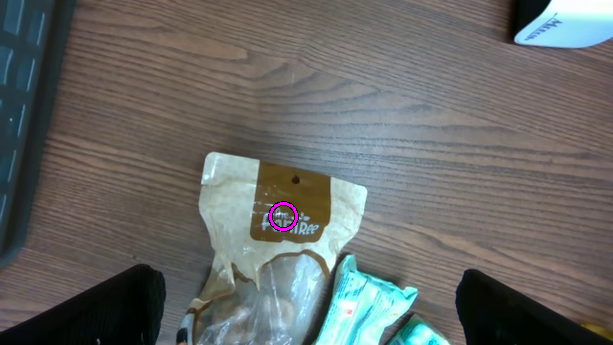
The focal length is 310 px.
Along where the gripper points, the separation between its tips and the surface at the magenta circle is 14.0 centimetres.
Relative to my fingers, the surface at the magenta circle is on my left.
